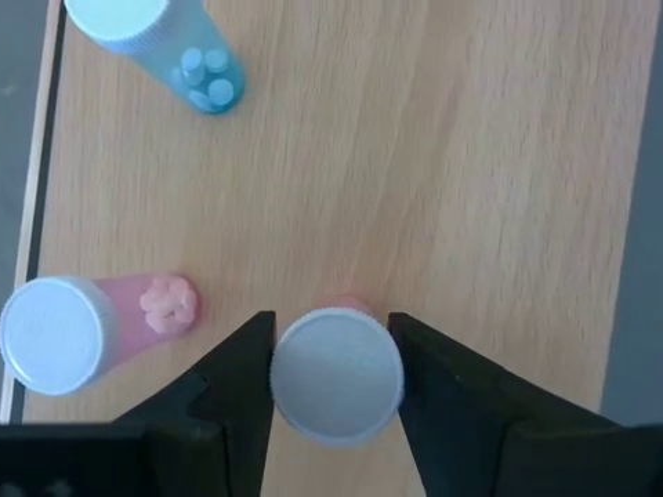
| point-to-point distance the shelf @ 470,164–the spot at 573,61 (centimetres) | 4.3 |
| range to the shelf @ 470,164 (centimetres) | 14.4 |
| the spot at 573,61 depth from viewpoint (centimetres) | 14.2 |
| camera-to-spot at 249,432 distance (centimetres) | 7.4 |
| depth reading for the spot at 380,124 (centimetres) | 14.7 |
| which farther the spot at 261,373 vs the spot at 278,427 | spot at 278,427 |
